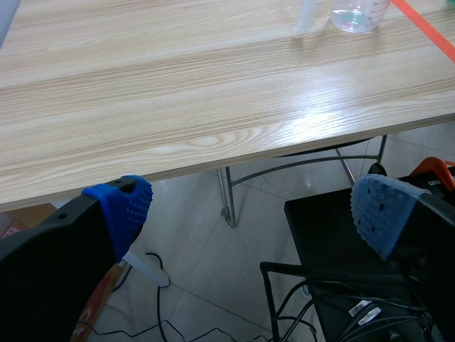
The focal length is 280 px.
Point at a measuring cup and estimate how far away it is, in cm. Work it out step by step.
Position in the image: (352, 16)
Endpoints: (331, 16), (382, 16)
Apparent size = 382 - 331 = 51 px
Actual size: about 7.0 cm
Distance from the camera = focal length * actual size / apparent size = 280 * 7.0 / 51 = 38.4 cm
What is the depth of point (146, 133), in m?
0.339
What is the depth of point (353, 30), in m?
0.412
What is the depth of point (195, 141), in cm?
32.8
